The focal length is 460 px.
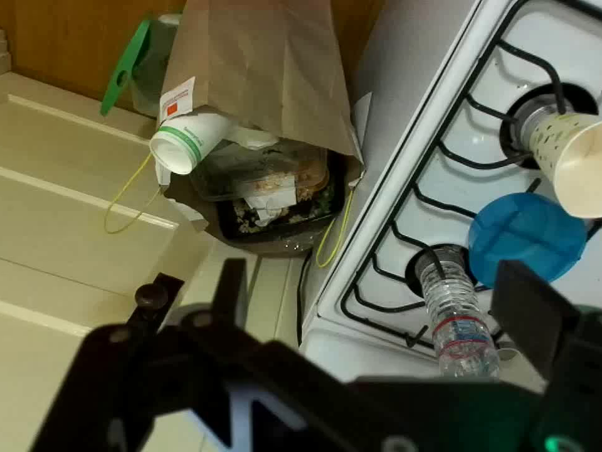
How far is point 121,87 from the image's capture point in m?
1.069

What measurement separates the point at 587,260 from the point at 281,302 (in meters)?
0.470

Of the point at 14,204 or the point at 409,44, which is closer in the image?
the point at 409,44

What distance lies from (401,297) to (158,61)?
83.7cm

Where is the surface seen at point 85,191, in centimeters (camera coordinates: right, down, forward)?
(-52.8, -8.5, 110.7)

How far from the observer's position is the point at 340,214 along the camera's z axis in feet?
2.394

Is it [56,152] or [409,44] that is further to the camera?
[56,152]

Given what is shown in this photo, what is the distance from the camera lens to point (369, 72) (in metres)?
1.021

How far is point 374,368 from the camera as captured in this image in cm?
66.5

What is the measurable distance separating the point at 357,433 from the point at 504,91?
20.25 inches

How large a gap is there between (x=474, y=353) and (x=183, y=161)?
1.295 ft

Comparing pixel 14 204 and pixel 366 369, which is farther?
pixel 14 204

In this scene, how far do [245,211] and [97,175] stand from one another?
575 mm

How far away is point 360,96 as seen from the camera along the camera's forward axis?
1.003 m

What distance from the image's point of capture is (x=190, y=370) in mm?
112

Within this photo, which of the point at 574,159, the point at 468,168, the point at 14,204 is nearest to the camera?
the point at 574,159

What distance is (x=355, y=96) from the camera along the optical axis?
3.465 feet

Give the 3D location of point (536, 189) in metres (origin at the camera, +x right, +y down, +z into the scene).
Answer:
(0.274, -0.043, 0.549)

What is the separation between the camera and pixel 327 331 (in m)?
0.682

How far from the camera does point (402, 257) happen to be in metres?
0.638

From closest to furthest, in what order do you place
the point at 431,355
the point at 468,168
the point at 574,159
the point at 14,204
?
the point at 574,159 < the point at 468,168 < the point at 431,355 < the point at 14,204

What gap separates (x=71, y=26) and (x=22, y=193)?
0.641m

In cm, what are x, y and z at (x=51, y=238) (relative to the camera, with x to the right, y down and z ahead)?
(-52.0, 2.5, 93.6)
